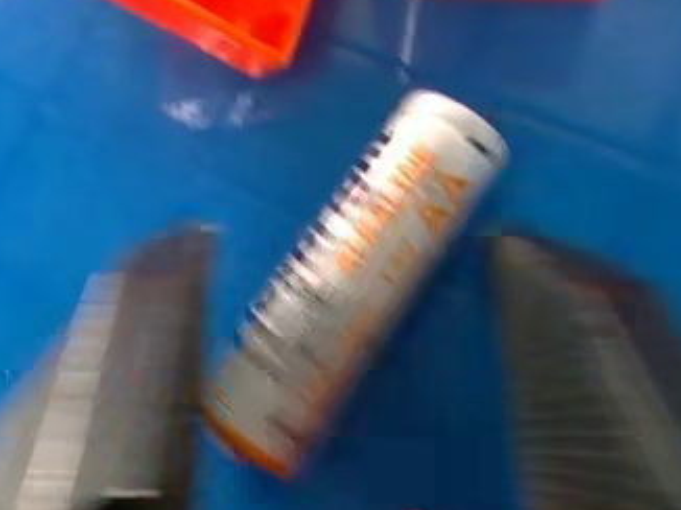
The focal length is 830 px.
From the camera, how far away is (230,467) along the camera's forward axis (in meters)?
0.111

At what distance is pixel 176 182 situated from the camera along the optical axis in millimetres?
123

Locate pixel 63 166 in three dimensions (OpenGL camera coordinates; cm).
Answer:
(-4.4, 1.4, -12.6)

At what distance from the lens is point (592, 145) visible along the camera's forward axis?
0.119 metres

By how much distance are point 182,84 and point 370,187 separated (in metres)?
0.039

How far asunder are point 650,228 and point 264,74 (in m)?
0.057

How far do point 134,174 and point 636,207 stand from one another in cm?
7.2

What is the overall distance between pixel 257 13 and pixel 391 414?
5.7 centimetres

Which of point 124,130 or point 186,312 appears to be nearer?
point 186,312

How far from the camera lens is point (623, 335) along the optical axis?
7.8cm

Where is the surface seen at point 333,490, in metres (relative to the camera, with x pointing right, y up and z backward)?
(-0.001, -0.030, -0.110)

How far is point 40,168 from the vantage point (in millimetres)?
127

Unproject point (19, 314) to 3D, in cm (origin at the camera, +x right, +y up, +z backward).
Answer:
(-4.9, -0.9, -12.2)

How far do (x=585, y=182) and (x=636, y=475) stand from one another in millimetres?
57

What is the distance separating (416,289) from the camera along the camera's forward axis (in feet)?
0.360

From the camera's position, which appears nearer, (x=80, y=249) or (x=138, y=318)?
(x=138, y=318)

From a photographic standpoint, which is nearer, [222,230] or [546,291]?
[546,291]

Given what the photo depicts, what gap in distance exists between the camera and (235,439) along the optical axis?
10.2 centimetres

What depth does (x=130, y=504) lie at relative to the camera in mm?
60

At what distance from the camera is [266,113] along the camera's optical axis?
0.405ft

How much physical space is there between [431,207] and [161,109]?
0.047 m
